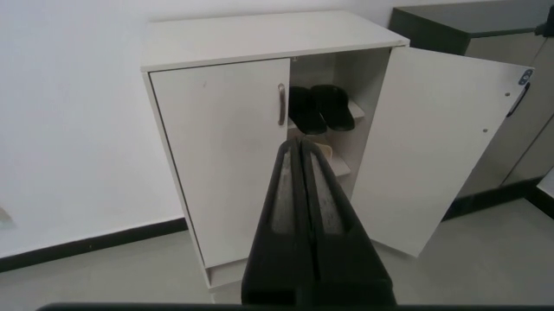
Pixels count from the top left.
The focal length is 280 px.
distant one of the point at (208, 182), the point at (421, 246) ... the point at (421, 246)
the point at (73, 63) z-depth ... 62.3 cm
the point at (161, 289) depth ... 89.5 cm
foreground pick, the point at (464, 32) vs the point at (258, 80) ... the point at (258, 80)
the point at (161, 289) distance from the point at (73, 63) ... 68.6 cm
